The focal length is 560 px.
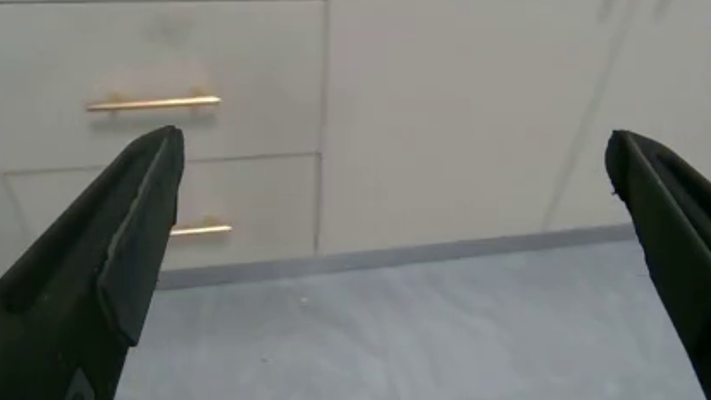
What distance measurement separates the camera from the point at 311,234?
0.961 metres

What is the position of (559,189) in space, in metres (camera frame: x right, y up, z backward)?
(0.377, 0.021, -1.038)

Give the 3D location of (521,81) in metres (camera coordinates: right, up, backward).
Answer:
(0.245, 0.176, -0.817)

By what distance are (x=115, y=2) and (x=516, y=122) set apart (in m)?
0.593

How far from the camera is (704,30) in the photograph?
0.827 m

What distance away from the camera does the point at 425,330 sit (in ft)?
3.248

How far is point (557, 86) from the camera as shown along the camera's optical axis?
84.3 cm

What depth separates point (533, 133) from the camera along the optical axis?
0.902 m

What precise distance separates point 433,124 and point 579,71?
0.768 feet

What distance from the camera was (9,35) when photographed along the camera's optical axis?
60.5 centimetres

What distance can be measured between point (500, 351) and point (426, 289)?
0.163m

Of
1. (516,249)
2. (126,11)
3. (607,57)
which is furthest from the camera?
(516,249)

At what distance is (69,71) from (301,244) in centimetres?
46.4

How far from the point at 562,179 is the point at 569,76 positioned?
24.1 cm

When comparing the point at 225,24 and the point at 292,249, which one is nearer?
the point at 225,24

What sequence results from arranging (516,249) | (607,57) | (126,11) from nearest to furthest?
(126,11), (607,57), (516,249)

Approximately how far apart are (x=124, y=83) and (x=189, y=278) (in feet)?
1.433

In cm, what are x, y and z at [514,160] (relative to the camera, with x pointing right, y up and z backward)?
(26.9, 6.8, -94.6)

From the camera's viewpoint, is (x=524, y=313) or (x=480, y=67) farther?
(x=524, y=313)

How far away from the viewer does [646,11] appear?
2.552 ft

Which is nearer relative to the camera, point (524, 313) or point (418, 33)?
point (418, 33)

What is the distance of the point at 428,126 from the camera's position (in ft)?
2.761

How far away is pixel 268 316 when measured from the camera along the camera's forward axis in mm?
980
